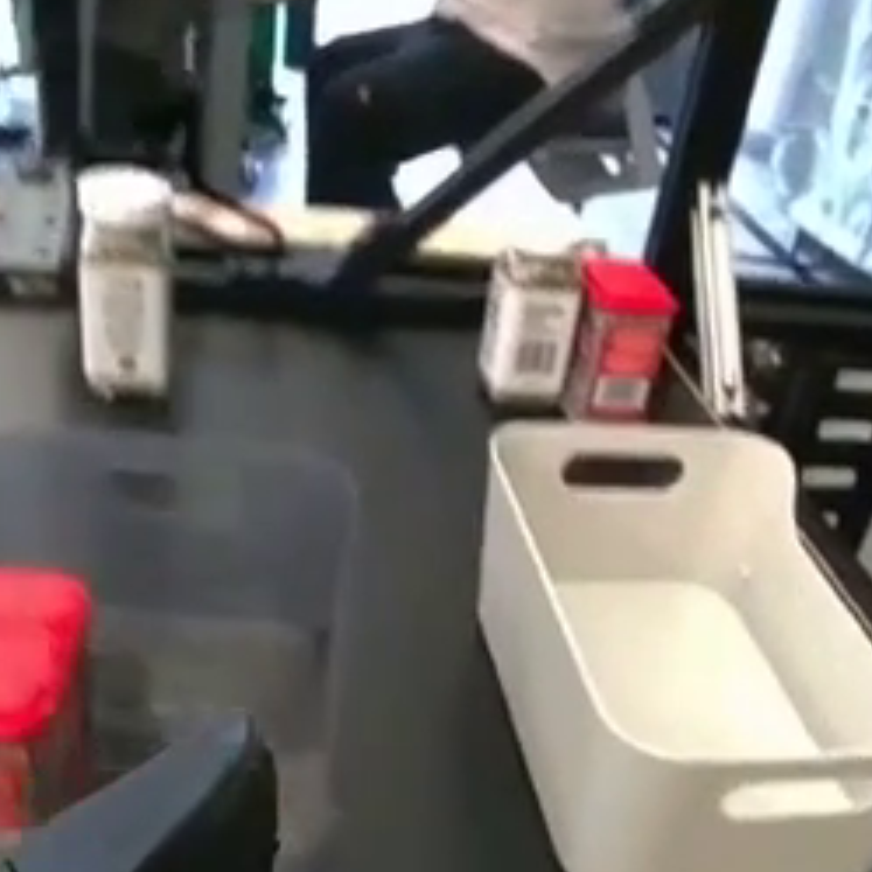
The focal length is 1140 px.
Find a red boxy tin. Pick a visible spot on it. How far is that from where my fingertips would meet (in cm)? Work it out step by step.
Where the fingertips would meet: at (585, 772), depth ~ 11.0 cm
Red boxy tin: at (628, 299), depth ~ 62.4 cm
Forward = object depth - fingertip depth = 62.4 - 11.0 = 51.4 cm
Right of the fingertips ~ 7.2 cm
Down from the fingertips ~ -17.0 cm
Distance = sqrt(forward**2 + right**2 + down**2) = sqrt(51.4**2 + 7.2**2 + (-17.0)**2) = 54.6 cm
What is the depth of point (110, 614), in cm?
45.4
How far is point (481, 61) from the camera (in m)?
2.23
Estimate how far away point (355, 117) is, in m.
2.26
